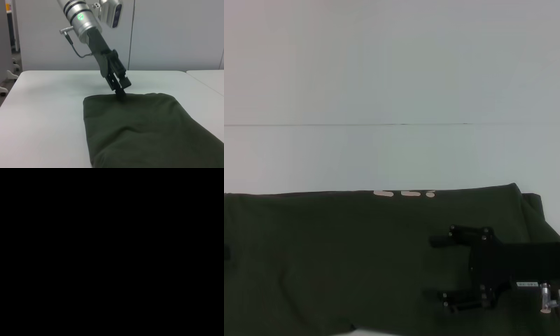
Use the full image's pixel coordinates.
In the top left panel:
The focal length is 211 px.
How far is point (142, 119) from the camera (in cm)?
45.4
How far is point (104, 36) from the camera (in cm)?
79.6
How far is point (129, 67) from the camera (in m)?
0.856
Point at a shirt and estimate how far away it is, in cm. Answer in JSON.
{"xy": [147, 129], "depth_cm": 41.2}
